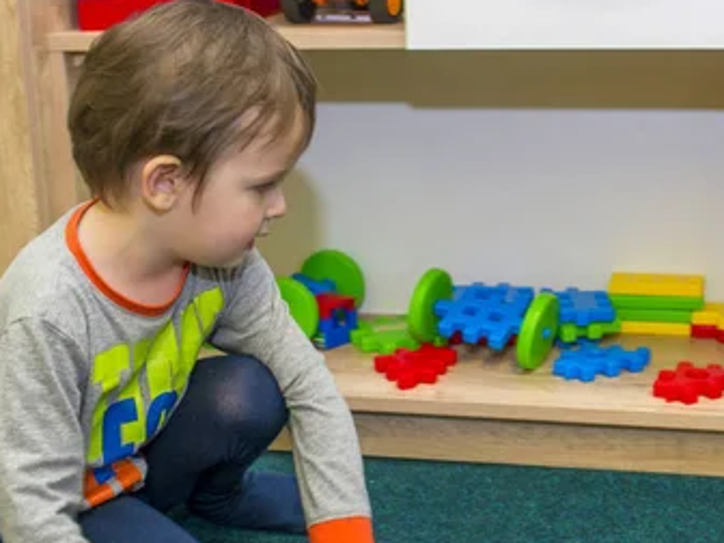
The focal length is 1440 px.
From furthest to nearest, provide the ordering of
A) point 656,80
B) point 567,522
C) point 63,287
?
point 656,80 > point 567,522 > point 63,287

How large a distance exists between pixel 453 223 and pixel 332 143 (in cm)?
19

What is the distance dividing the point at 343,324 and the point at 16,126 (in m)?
0.48

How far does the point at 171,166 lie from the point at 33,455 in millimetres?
239

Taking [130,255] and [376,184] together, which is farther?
[376,184]

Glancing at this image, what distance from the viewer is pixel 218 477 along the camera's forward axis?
1376mm

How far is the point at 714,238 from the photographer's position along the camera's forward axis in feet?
5.90

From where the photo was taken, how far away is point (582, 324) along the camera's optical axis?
5.65 ft

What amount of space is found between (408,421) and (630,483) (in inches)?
10.2

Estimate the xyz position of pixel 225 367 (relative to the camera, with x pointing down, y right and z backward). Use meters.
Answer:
(0.09, -0.12, -1.32)

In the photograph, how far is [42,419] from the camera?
109 centimetres

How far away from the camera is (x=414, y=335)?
1749 millimetres

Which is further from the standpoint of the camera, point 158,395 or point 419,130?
point 419,130

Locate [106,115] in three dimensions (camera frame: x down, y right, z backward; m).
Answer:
(-0.12, -0.19, -1.08)

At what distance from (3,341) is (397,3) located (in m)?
0.70

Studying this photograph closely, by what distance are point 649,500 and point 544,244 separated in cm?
48

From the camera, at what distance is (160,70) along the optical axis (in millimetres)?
1063

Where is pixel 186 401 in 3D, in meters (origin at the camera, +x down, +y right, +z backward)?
(0.12, -0.16, -1.30)

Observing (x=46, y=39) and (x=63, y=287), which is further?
(x=46, y=39)

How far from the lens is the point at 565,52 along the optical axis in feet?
5.87

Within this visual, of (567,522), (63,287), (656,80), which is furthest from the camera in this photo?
(656,80)

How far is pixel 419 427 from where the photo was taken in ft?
5.28

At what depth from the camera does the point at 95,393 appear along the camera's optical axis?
1.15 metres
